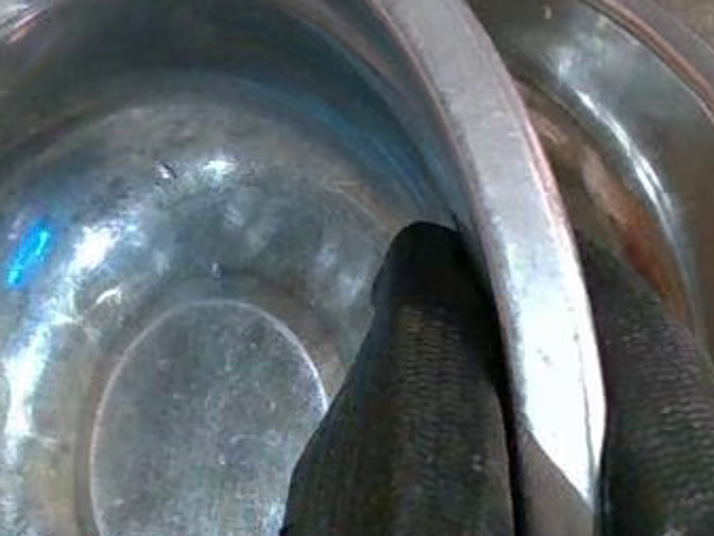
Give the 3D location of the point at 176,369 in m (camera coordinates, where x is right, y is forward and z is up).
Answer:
(-0.028, 0.140, -0.016)

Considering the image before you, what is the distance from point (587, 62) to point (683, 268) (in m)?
0.041

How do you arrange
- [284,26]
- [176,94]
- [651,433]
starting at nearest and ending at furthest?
[651,433] → [284,26] → [176,94]

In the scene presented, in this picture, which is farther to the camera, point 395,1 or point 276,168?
point 276,168

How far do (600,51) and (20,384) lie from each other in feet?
0.379

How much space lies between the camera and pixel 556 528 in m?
0.062

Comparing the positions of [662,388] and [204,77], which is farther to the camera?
[204,77]

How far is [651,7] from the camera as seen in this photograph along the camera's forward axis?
0.477 feet

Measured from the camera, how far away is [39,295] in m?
0.149

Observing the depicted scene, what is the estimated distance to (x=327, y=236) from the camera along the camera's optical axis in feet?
0.425

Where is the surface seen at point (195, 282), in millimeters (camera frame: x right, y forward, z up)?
(-26, 142, -2)

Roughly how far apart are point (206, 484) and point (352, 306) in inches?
1.37

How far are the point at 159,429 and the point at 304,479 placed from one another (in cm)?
8.0

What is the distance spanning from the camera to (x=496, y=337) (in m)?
0.069

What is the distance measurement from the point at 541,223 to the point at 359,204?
6.3cm

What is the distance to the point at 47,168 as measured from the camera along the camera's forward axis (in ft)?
0.482

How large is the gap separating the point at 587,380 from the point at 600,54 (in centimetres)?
10.2

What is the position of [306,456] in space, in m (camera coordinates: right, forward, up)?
(-0.004, 0.067, -0.014)

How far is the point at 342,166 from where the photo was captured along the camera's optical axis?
0.127 metres

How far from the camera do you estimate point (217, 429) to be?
13.4cm

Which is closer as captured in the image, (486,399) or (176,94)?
(486,399)

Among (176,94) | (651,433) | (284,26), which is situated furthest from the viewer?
(176,94)

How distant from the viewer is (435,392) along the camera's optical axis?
63mm
